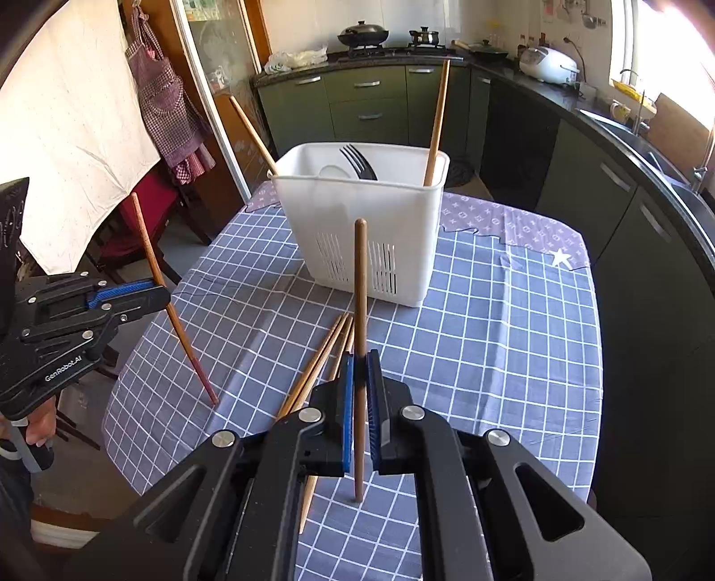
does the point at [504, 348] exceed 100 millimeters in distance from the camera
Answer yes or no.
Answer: Yes
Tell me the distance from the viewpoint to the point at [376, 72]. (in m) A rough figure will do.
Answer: About 1.18 meters
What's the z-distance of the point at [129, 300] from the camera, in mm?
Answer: About 128 millimeters
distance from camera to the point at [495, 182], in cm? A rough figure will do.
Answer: About 129 centimeters
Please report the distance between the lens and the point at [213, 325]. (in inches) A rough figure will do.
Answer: About 13 inches
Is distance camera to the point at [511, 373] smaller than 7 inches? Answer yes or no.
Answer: No
